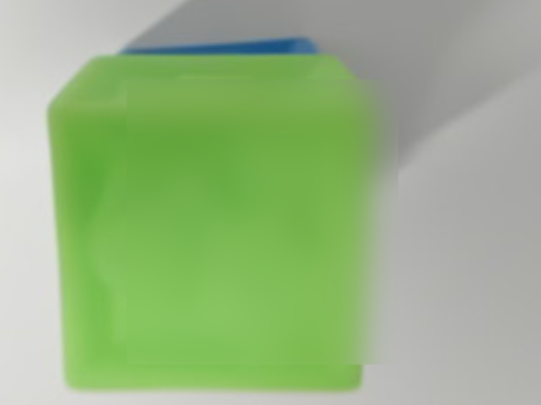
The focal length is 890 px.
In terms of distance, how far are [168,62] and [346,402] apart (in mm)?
124

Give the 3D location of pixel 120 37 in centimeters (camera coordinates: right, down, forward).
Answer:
(-4.1, -4.6, 24.4)

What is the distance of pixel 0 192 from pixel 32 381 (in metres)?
0.062

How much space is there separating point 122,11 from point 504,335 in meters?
0.150

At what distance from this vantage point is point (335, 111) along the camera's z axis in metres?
0.147

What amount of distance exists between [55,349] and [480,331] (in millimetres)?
130

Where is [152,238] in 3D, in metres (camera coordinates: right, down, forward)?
(-0.020, 0.006, 0.152)

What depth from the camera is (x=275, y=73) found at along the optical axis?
0.208 m

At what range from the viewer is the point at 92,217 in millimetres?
150

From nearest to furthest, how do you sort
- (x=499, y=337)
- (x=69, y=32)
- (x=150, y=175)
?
(x=150, y=175) < (x=69, y=32) < (x=499, y=337)

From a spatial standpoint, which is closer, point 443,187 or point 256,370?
point 256,370

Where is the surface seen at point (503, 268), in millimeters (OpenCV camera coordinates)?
(69, 20, 271)

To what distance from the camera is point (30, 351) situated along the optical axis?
0.895 ft

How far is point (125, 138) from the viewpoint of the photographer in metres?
0.146

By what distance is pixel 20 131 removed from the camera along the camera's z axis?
0.824 ft

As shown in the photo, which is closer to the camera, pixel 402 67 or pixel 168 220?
pixel 168 220

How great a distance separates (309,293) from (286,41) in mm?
108

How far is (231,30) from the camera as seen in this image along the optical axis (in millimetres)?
245

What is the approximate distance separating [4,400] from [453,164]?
15.5 cm

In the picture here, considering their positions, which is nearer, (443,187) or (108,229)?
(108,229)

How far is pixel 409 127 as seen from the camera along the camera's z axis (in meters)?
0.256

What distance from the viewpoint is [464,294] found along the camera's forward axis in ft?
0.896

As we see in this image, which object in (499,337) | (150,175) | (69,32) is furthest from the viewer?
(499,337)
